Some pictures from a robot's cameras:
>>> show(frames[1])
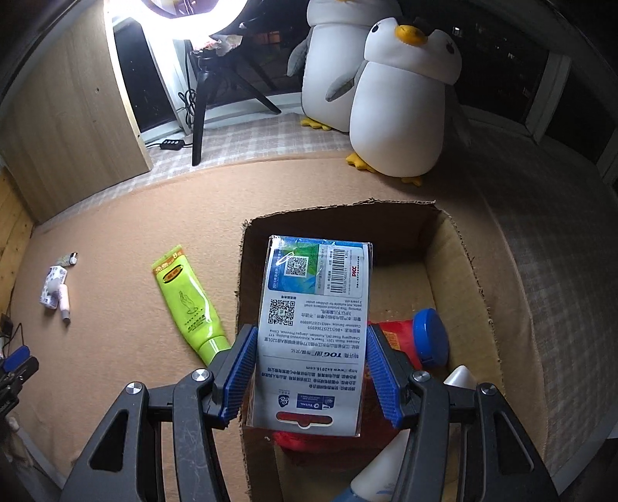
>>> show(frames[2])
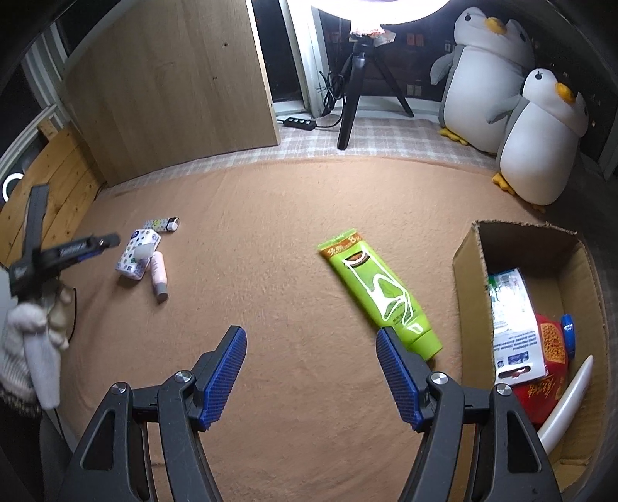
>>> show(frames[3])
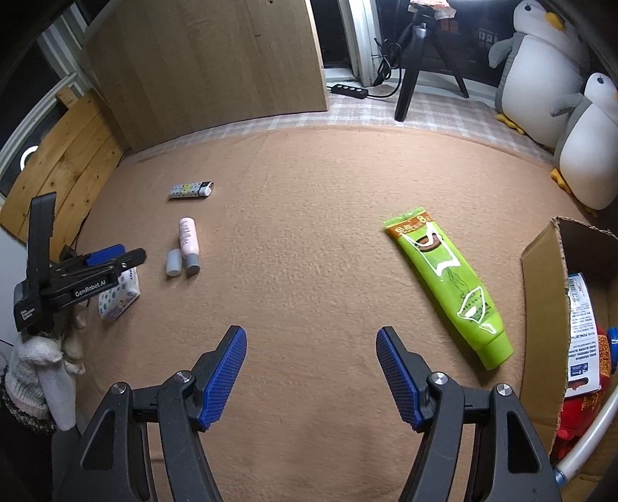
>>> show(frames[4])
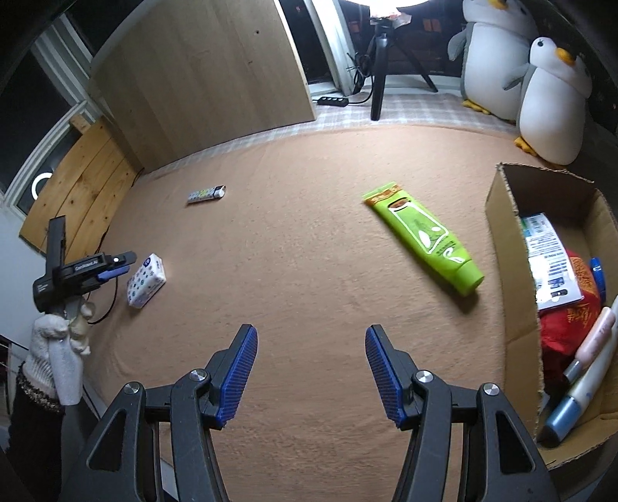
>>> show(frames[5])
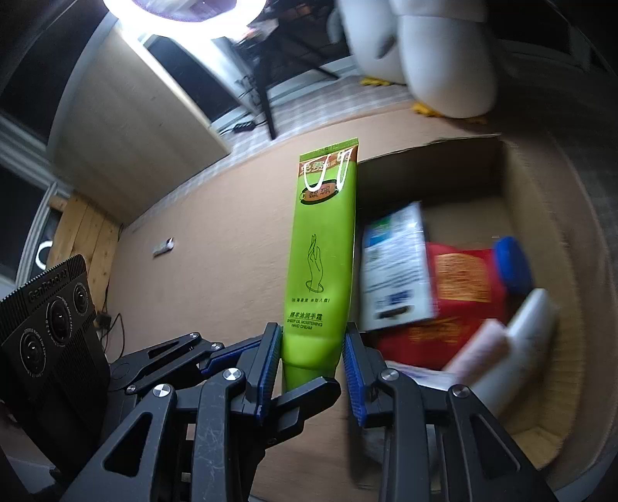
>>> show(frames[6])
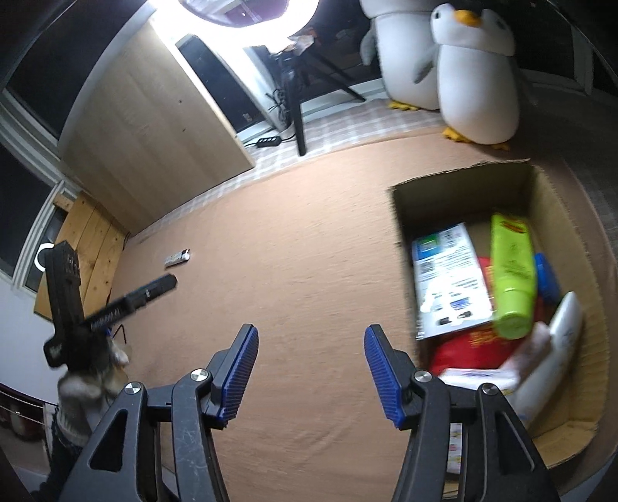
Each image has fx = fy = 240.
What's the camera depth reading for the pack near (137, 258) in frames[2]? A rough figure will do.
27 centimeters

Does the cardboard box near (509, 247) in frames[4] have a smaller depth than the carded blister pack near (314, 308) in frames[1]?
no

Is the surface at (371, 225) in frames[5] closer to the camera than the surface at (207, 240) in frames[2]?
yes

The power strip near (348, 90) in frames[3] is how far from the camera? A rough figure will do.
32 centimeters

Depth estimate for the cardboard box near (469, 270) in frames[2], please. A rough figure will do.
17 centimeters

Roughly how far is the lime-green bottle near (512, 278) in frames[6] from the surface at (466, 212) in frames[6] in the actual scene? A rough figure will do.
12 centimeters

